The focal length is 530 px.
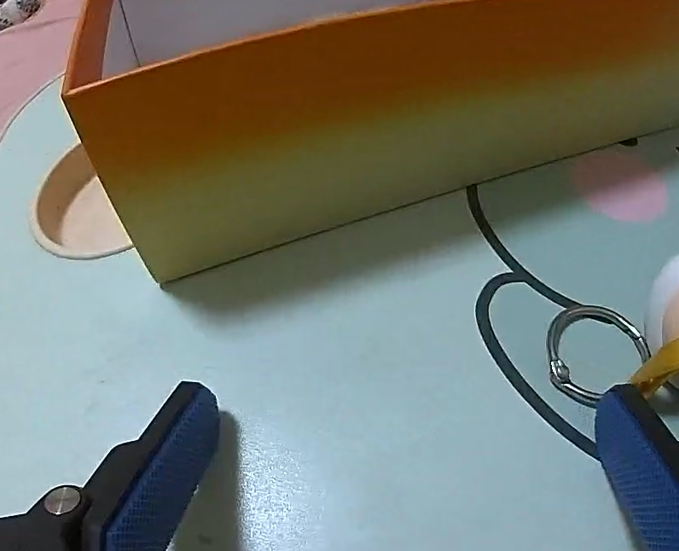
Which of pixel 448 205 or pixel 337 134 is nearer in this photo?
pixel 337 134

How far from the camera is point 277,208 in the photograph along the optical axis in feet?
0.475

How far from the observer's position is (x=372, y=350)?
0.440ft

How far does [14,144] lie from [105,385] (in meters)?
0.164

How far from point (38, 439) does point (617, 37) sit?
205 millimetres

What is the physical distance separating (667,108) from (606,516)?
15.3 centimetres

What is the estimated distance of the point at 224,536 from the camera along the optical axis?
4.25 inches

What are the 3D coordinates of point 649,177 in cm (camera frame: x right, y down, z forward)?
(11.0, -3.4, 16.1)

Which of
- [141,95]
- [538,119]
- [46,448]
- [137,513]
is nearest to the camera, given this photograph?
[137,513]

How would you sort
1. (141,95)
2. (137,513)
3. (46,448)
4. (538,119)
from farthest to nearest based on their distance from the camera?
(538,119), (46,448), (141,95), (137,513)

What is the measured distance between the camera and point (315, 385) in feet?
0.427

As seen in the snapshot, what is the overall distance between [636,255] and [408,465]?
0.311 feet

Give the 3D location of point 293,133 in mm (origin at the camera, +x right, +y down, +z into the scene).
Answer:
(-12, -34, 125)

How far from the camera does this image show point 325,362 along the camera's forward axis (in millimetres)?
133

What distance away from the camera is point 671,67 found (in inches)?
5.79

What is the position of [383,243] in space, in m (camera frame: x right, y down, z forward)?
(0.013, -0.010, 0.156)

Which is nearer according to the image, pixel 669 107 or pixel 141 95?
pixel 141 95

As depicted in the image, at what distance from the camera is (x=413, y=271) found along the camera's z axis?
0.148 metres

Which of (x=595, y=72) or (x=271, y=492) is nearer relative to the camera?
(x=271, y=492)

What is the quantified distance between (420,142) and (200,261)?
0.072 meters

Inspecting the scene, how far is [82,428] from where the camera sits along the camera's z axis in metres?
0.127

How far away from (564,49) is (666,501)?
0.119 metres

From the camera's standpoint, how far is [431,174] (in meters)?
0.155
